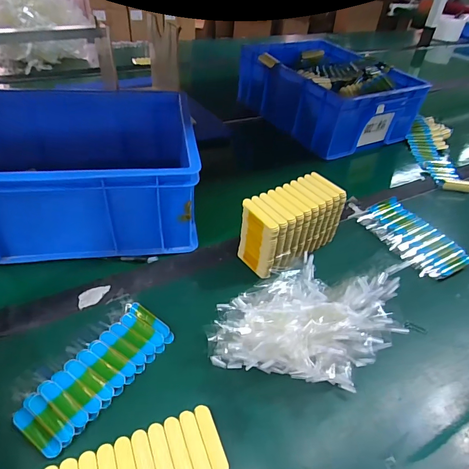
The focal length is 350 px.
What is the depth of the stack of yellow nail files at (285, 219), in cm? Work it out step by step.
Edges: (237, 254), (346, 192)
Physical size: about 18.5 cm
Size in the image = sqrt((346 - 237)^2 + (254 - 192)^2) = 125 px
Distance = focal length * physical size / size in the image = 350 * 18.5 / 125 = 51.8 cm
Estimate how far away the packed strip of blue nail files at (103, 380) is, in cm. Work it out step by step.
Edges: (28, 440), (155, 316)
Physical size: about 19.0 cm
Size in the image = sqrt((155 - 28)^2 + (440 - 316)^2) = 177 px
Distance = focal length * physical size / size in the image = 350 * 19.0 / 177 = 37.6 cm
